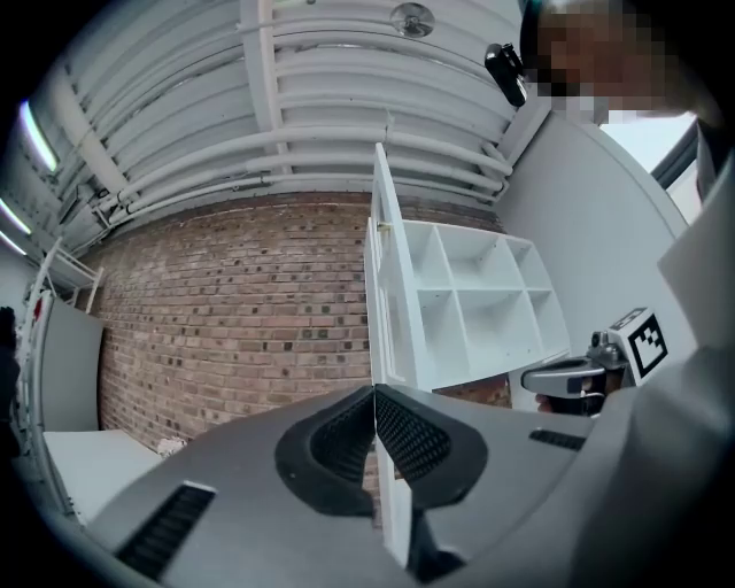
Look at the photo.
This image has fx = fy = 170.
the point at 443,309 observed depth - 25.0 inches
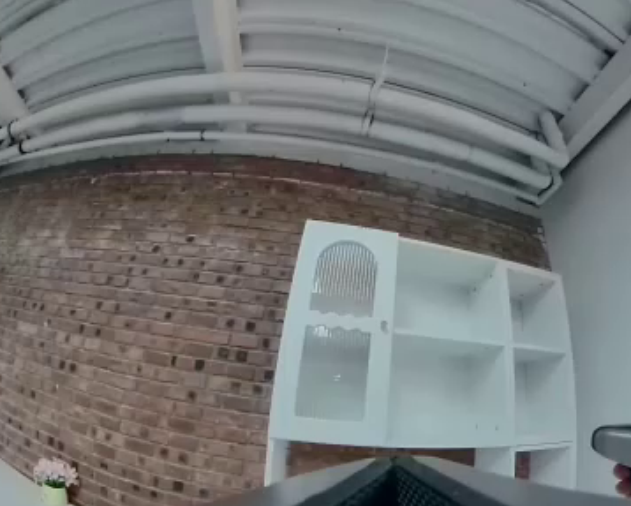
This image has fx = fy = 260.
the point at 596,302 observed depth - 30.2 inches
